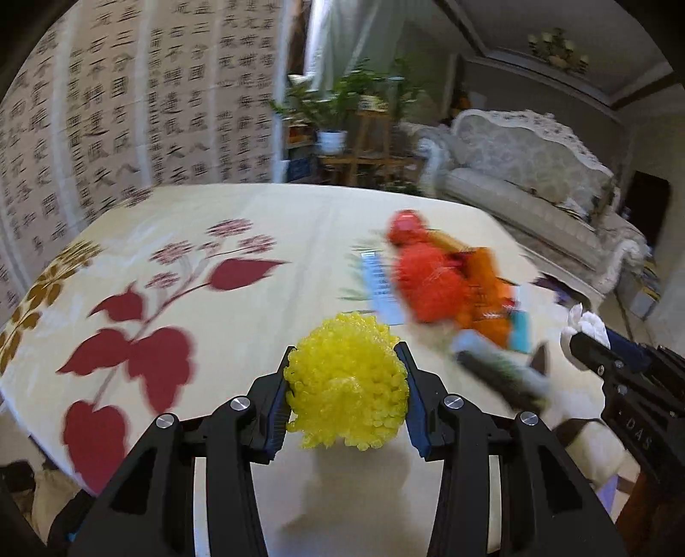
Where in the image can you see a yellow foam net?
[347, 381]

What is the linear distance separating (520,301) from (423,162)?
5.596 ft

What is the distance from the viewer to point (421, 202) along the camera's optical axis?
18.39 inches

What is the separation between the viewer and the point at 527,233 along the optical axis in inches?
54.93

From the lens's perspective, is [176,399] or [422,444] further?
[176,399]

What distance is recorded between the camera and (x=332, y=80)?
118.8 cm

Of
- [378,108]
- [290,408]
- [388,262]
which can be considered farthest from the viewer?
[378,108]

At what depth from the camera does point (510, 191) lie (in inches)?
54.46

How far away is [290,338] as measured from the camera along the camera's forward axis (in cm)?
19.7

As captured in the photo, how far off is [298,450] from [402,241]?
0.813 feet

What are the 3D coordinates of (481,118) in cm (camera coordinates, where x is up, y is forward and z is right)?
(152.7, 177.9, 122.4)

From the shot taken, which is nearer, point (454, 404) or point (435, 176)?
point (454, 404)

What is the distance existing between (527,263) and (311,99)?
136.7 centimetres

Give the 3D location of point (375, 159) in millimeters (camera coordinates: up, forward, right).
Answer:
(719, 1346, 164)

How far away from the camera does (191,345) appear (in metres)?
0.176

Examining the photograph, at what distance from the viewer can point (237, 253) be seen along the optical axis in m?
0.279

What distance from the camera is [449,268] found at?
21.2cm

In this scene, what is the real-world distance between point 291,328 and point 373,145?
4.721 feet
